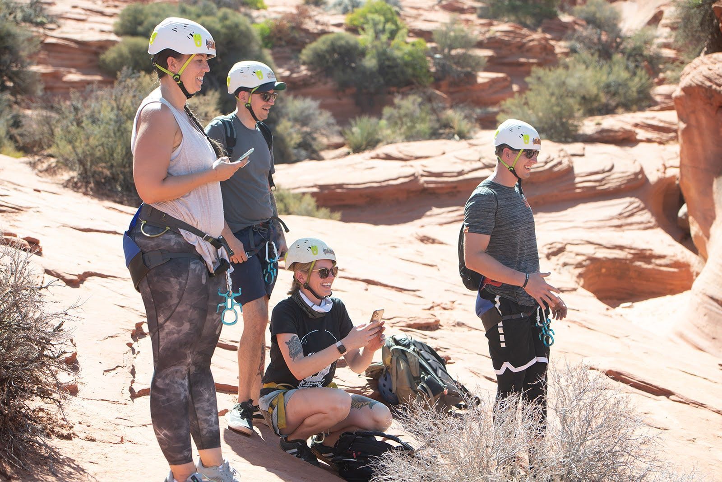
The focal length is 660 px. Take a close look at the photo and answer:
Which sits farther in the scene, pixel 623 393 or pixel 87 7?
pixel 87 7

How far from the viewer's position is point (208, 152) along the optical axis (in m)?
2.85

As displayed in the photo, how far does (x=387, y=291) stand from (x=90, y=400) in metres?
3.80

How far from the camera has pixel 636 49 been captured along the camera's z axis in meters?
23.3

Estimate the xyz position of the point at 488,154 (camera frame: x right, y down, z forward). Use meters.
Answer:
(2.59, -1.76, 13.43)

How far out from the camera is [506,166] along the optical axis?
12.0ft

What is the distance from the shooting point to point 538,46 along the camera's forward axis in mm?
24469

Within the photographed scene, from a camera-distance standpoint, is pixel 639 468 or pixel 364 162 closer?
pixel 639 468

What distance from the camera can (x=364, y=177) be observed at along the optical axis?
1271cm

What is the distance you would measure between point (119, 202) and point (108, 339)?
5.21m

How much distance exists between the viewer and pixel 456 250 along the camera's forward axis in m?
9.88

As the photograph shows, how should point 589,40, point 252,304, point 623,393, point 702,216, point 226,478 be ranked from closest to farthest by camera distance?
point 226,478 < point 252,304 < point 623,393 < point 702,216 < point 589,40

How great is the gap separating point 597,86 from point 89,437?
57.6 ft

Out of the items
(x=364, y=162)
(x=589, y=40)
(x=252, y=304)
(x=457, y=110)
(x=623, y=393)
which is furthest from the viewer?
(x=589, y=40)

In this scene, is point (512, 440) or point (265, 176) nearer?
point (512, 440)

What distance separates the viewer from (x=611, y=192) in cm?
1267

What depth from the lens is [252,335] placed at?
3826 mm

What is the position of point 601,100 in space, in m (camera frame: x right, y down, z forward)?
(6.58, -3.84, 18.02)

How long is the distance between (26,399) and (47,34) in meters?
18.0

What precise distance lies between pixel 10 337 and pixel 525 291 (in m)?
2.52

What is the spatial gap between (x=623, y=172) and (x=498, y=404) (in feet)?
35.7

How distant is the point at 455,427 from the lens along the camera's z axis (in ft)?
10.4

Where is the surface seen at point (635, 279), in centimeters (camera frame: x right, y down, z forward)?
(446, 63, 1072)
